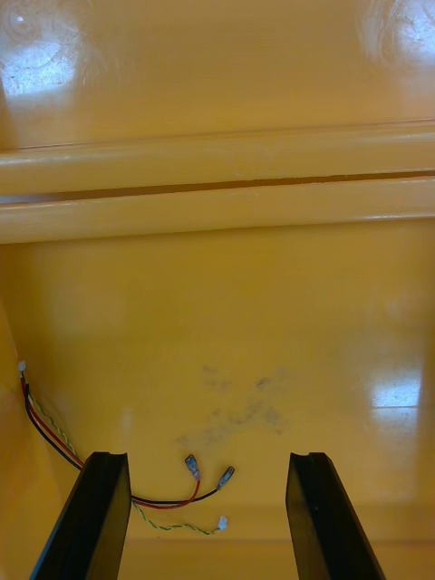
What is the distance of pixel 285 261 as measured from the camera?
0.21 m

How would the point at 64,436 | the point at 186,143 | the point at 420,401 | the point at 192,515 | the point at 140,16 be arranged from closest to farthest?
1. the point at 186,143
2. the point at 140,16
3. the point at 420,401
4. the point at 64,436
5. the point at 192,515

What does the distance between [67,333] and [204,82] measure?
0.545ft

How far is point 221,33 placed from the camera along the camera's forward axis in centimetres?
16.7

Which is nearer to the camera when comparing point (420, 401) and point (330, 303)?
point (330, 303)

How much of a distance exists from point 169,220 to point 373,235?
0.12 metres

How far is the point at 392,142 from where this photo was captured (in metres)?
0.12

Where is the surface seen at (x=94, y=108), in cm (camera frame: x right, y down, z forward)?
(-5.9, -9.2, 18.1)

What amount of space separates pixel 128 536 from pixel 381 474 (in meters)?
0.21

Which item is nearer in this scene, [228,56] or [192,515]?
[228,56]

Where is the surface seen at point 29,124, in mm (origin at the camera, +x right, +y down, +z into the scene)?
(-94, -86, 185)

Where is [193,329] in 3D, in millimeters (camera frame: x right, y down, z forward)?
(-10, 25, 224)

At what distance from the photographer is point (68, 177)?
13.2 cm

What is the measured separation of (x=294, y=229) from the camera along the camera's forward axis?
0.20 m

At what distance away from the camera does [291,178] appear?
0.13m

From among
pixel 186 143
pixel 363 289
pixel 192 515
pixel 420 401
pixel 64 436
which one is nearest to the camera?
pixel 186 143

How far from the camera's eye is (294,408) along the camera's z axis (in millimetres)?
242

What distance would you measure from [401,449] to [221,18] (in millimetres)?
288

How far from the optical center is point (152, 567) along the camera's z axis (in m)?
0.28

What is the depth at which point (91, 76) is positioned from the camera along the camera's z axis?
0.576ft

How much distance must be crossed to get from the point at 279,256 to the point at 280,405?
0.10 m

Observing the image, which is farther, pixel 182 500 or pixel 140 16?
pixel 182 500

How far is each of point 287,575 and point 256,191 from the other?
0.978 ft
